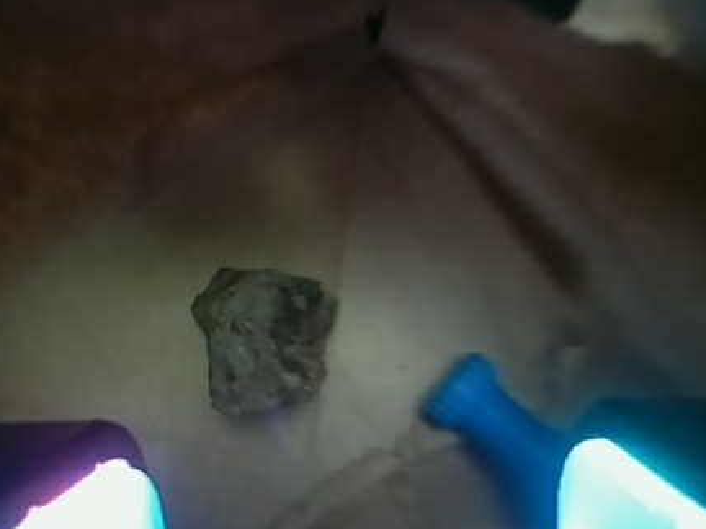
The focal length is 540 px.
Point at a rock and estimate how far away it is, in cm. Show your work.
Pixel: (267, 319)
Endpoints: (208, 341), (326, 341)
Size in pixels = 326 - 208 = 118 px
Real size ≈ 2.3 cm
Distance = focal length · real size / size in pixels = 540 · 2.3 / 118 = 10.5 cm
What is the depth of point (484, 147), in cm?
12.7
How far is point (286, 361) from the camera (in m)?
0.102
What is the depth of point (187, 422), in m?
0.122
